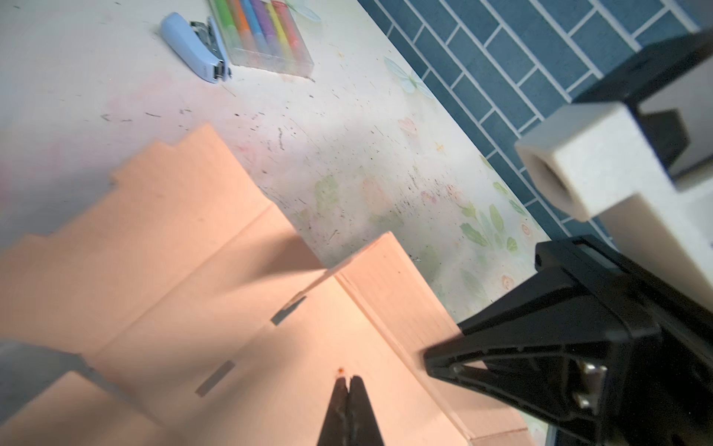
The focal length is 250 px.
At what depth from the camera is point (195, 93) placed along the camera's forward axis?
24.4 cm

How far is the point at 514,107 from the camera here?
0.484m

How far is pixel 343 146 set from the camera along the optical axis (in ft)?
1.020

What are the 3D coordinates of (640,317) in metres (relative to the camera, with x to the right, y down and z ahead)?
(0.112, 0.026, 0.095)

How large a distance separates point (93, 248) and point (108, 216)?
0.039 ft

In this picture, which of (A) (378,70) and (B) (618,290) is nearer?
(B) (618,290)

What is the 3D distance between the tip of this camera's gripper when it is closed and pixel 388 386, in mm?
59

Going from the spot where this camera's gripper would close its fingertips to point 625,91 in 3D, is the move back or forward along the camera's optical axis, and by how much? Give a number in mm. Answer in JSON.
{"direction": "back", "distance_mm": 21}

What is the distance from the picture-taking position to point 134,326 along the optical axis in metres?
0.102

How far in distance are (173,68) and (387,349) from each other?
0.306 meters

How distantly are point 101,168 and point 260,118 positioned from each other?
0.143 m

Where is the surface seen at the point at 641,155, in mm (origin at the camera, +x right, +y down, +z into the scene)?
(88, -25, 75)

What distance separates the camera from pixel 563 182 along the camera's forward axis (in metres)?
0.085

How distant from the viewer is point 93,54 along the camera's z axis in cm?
21.3

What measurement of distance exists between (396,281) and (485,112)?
546 millimetres

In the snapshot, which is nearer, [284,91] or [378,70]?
[284,91]

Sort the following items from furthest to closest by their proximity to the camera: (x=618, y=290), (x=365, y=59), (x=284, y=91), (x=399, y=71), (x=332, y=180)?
(x=399, y=71), (x=365, y=59), (x=284, y=91), (x=332, y=180), (x=618, y=290)

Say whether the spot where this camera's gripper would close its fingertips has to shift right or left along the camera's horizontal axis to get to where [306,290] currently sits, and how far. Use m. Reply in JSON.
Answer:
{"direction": "left", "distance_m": 0.020}

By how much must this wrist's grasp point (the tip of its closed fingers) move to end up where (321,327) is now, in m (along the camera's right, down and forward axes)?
(-0.013, -0.010, 0.037)

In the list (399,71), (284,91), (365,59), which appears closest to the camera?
(284,91)

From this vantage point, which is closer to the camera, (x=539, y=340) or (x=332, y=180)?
(x=539, y=340)

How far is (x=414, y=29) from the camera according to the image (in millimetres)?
542

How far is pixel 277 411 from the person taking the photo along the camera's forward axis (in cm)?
12.7

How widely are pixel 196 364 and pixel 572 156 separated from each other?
0.540 feet

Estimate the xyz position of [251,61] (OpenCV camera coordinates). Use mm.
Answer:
(-110, -196, 288)

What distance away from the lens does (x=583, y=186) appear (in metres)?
0.082

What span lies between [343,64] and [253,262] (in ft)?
1.266
